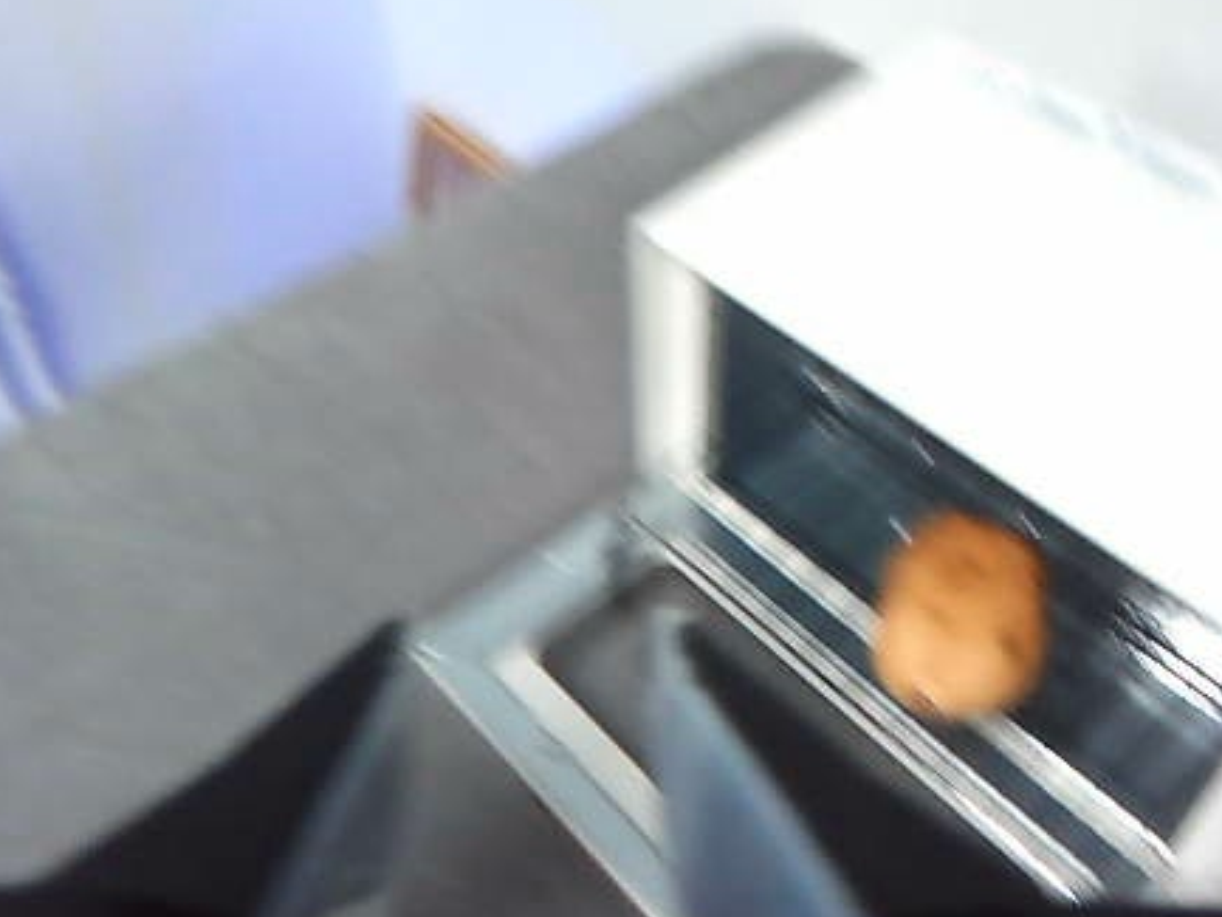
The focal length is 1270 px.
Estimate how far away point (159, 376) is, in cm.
78.3
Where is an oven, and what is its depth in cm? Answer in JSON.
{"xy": [1090, 294], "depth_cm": 50.1}
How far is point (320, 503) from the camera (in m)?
0.712
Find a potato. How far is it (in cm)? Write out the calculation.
Pixel: (960, 613)
Edge pixels: (959, 512), (959, 720)
Span in the image = 720 - 512 = 208 px
True span ≈ 8.3 cm
Distance = focal length · true span / span in the image = 1270 · 8.3 / 208 = 50.7 cm
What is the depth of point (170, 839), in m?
0.084
